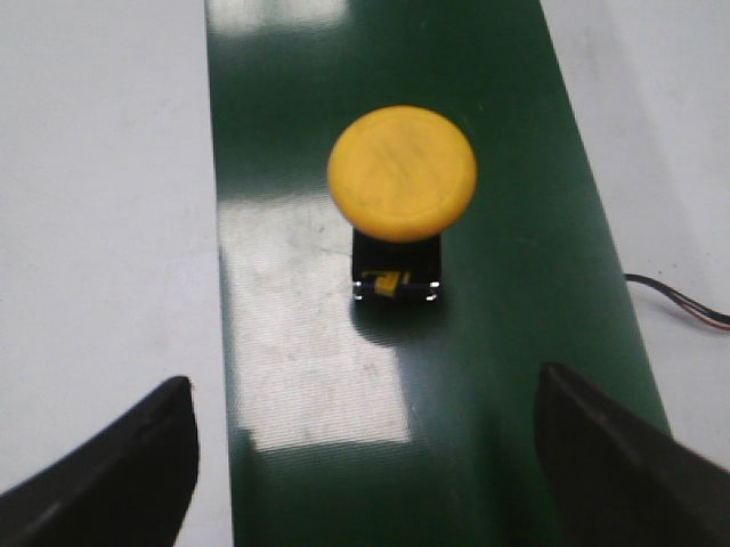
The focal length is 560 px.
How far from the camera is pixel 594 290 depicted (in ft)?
0.67

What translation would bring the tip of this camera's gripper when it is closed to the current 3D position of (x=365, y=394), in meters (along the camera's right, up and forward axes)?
(-0.002, -0.015, 0.078)

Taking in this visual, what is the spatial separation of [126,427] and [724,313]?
0.911 feet

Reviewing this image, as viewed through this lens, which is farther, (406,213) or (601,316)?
(601,316)

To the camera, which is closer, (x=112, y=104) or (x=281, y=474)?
(x=281, y=474)

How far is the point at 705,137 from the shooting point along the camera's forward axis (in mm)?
304

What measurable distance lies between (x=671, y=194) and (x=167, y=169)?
0.27 metres

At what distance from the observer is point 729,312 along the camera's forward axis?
10.68 inches

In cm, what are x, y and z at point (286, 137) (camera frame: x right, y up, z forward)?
(-3.1, 5.1, 23.2)

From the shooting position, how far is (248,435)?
7.51 inches

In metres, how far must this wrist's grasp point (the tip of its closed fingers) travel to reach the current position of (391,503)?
0.08

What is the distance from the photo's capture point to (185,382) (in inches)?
4.39

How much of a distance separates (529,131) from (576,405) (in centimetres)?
15.7

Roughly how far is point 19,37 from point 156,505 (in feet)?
1.14

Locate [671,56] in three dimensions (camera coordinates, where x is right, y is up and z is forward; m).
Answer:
(0.176, 0.116, 0.323)

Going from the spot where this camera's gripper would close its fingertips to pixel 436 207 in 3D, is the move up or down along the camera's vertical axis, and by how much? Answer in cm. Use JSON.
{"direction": "up", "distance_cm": 4.4}

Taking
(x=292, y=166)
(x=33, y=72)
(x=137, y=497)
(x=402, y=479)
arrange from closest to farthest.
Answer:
(x=137, y=497) < (x=402, y=479) < (x=292, y=166) < (x=33, y=72)

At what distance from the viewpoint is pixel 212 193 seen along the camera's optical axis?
30.4cm

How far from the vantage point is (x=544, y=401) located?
4.32 inches

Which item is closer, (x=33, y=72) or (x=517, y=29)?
(x=517, y=29)

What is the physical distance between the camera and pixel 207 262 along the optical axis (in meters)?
0.29

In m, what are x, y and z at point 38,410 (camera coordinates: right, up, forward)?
(-0.151, -0.070, 0.265)

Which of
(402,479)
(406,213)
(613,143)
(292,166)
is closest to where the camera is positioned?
(406,213)

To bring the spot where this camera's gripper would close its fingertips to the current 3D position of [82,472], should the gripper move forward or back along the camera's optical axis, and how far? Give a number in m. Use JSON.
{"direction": "back", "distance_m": 0.038}

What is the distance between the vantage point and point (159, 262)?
291 millimetres

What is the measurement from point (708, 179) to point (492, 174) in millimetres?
149

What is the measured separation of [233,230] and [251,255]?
13mm
